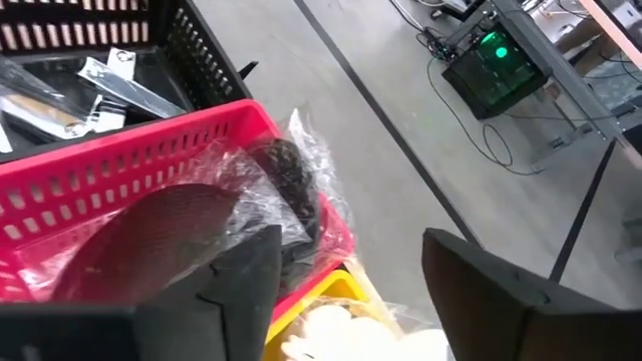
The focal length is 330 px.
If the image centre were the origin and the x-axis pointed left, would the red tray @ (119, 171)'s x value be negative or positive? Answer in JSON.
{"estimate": "positive"}
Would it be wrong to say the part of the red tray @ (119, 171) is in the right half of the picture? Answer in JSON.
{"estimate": "yes"}
